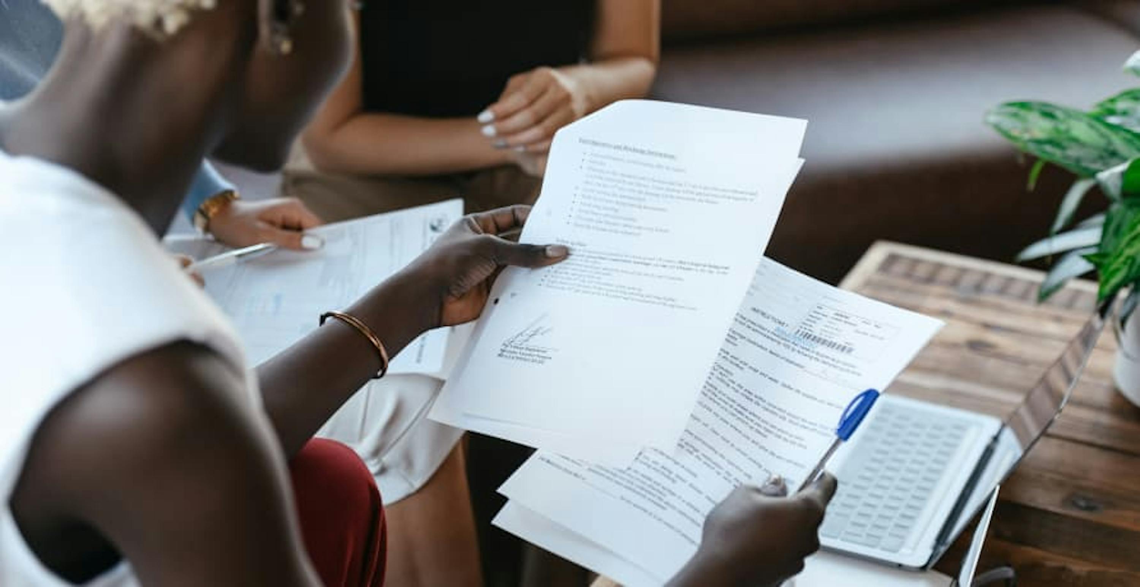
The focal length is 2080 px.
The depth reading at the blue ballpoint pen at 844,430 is 1.48 meters.
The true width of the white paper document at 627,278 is 0.17 meters.
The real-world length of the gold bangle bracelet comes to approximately 0.06 meters.
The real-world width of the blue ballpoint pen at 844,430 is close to 0.01 meters.
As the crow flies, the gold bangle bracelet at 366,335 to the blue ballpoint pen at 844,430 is 0.37 meters.
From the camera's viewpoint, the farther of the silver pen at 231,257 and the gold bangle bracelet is the silver pen.
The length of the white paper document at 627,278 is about 0.30 meters.
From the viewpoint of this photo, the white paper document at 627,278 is 1.56 meters away.
